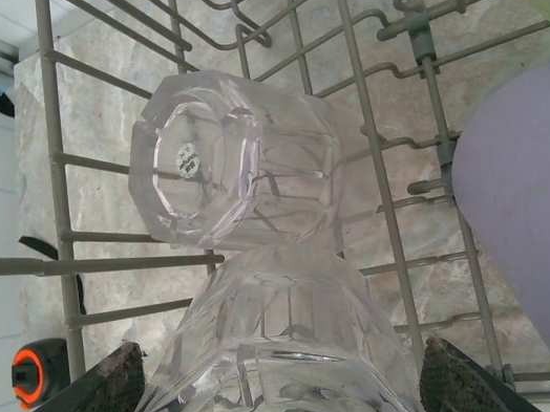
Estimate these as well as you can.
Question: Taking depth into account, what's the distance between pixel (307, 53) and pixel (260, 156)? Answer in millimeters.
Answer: 169 millimeters

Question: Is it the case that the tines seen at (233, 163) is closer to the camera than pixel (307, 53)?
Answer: Yes

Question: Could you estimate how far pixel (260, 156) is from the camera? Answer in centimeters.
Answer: 14 centimeters

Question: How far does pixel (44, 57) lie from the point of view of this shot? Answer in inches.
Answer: 6 inches

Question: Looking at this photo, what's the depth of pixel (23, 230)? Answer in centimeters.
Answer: 42 centimeters

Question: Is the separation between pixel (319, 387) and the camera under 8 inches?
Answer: Yes

